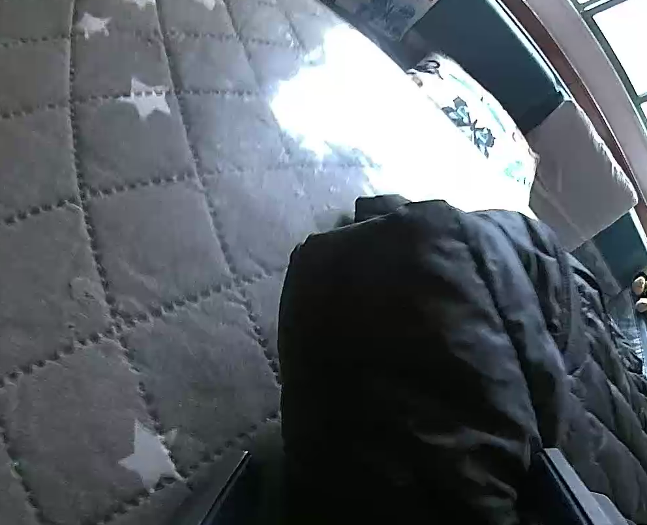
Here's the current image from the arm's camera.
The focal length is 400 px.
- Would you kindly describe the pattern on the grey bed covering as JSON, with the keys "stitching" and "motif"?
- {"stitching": "diamond quilting", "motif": "light stars"}
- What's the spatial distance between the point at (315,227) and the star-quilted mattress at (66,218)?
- 117 mm
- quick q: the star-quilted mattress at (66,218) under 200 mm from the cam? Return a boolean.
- true
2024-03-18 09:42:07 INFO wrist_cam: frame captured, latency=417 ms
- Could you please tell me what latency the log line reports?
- The log line reports a latency of 417 ms.
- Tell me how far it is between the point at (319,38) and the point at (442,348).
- 277 mm
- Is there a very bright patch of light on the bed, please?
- Yes, there is a very bright patch of light on the bed.
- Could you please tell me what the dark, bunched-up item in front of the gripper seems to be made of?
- Fabric, possibly padded
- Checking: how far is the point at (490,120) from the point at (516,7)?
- 650 mm
